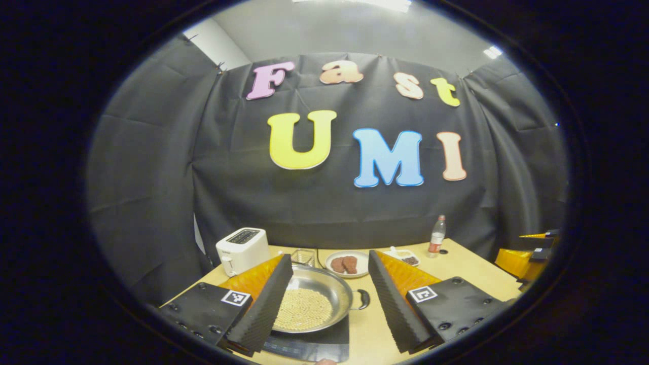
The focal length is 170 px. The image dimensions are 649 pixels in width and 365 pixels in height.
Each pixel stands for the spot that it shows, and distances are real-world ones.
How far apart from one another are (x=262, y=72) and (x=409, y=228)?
137.4 cm

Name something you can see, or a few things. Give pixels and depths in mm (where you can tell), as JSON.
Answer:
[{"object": "steel pot", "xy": [324, 291], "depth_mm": 375}, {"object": "black induction cooktop", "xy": [324, 340]}]

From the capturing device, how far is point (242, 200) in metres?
0.742

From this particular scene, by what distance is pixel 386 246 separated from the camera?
0.747 metres

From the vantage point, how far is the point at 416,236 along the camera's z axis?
2.430 feet

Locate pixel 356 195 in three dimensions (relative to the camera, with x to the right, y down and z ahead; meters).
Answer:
(0.142, 0.057, 0.720)

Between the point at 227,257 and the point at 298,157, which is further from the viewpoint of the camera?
the point at 298,157

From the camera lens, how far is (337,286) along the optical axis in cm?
37.5

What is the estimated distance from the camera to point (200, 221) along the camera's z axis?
2.506 feet

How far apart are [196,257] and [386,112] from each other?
4.592 feet

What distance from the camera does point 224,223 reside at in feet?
2.492

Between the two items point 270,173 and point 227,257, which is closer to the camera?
point 227,257

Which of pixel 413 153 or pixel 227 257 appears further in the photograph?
pixel 413 153

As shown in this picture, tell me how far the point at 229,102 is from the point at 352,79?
753mm

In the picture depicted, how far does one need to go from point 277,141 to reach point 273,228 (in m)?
0.477

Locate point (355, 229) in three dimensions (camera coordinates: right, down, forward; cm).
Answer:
(14.8, 24.1, 73.6)

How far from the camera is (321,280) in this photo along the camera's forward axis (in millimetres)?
406

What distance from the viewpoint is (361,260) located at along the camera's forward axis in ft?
1.928
